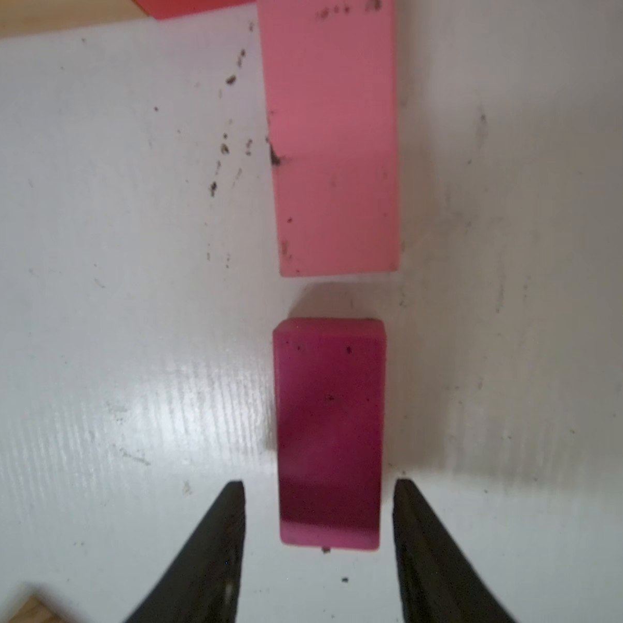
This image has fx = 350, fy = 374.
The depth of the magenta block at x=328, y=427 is 9cm.
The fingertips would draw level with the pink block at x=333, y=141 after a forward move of 3cm.
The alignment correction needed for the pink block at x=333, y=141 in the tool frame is 0cm to the right and 8cm up.
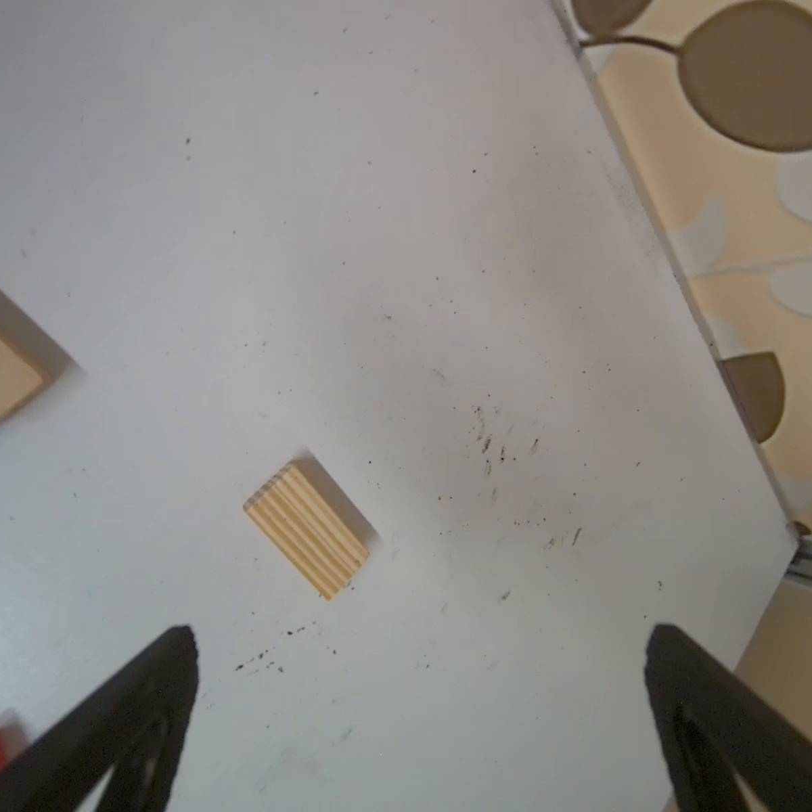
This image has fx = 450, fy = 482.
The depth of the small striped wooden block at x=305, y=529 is 23cm.
